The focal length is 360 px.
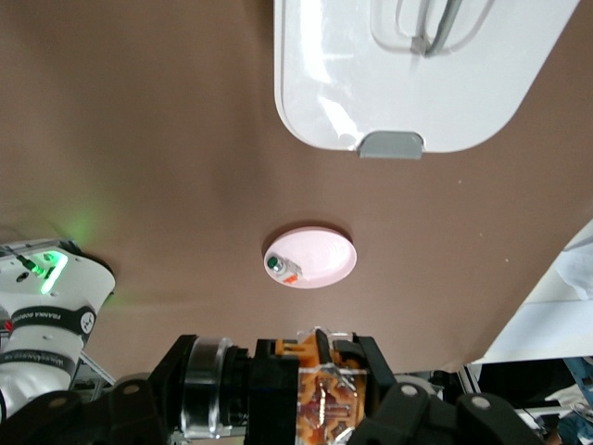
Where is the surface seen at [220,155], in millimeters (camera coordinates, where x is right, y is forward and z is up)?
(-120, 541, 107)

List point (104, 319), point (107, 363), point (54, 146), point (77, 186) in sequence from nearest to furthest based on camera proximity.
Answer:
point (54, 146) → point (77, 186) → point (104, 319) → point (107, 363)

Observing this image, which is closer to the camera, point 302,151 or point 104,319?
point 302,151

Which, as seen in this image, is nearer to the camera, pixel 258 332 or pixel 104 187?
pixel 104 187

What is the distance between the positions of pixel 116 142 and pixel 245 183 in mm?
195

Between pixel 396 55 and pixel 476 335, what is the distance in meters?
0.99

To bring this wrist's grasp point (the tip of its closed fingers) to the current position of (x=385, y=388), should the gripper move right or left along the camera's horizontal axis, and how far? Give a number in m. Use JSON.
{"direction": "right", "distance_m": 0.039}

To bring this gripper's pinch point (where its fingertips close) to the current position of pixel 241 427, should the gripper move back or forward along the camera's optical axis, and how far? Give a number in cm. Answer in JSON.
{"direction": "back", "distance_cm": 3.7}

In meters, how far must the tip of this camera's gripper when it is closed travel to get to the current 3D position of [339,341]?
0.04

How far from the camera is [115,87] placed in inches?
17.99

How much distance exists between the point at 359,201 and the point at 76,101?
447mm

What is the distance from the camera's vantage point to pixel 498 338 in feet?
3.55

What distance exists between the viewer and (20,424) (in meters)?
0.09

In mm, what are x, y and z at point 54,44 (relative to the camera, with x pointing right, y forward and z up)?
(-286, 415, 213)

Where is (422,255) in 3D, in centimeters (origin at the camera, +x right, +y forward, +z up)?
(25.6, 75.0, -6.1)

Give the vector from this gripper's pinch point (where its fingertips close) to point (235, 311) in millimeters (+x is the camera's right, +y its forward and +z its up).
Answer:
(-143, 702, -142)

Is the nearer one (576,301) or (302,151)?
(302,151)

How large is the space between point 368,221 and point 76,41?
0.51 meters

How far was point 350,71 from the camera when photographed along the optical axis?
30.7 cm

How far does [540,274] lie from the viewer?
32.90 inches

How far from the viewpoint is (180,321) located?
2.910 feet

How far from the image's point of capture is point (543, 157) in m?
0.58

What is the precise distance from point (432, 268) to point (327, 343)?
71.0cm

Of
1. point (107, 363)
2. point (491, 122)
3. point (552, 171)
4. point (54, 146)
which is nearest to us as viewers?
point (491, 122)

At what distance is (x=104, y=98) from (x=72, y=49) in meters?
0.06

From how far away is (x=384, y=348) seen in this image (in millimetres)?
1075

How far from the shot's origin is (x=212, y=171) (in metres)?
0.56
